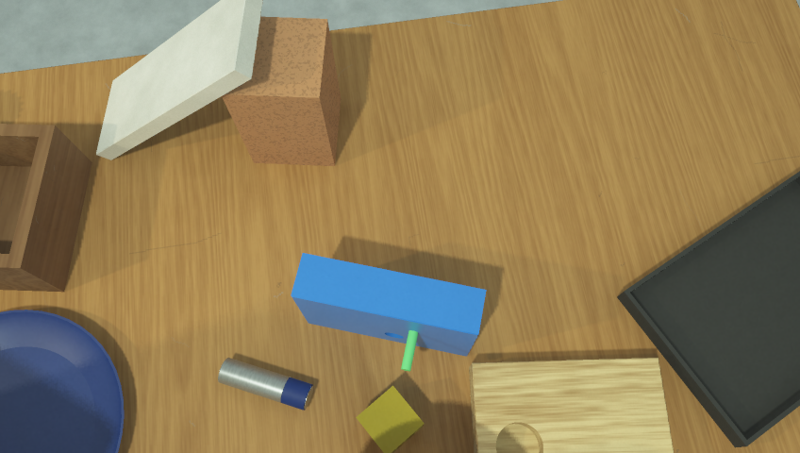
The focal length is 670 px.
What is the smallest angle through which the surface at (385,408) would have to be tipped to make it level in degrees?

0

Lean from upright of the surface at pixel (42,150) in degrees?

89

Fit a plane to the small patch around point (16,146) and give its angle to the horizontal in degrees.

90

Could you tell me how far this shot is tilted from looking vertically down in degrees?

20

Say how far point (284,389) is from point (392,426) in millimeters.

62

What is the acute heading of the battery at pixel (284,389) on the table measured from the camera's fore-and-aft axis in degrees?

72

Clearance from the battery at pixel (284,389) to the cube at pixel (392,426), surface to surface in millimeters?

29

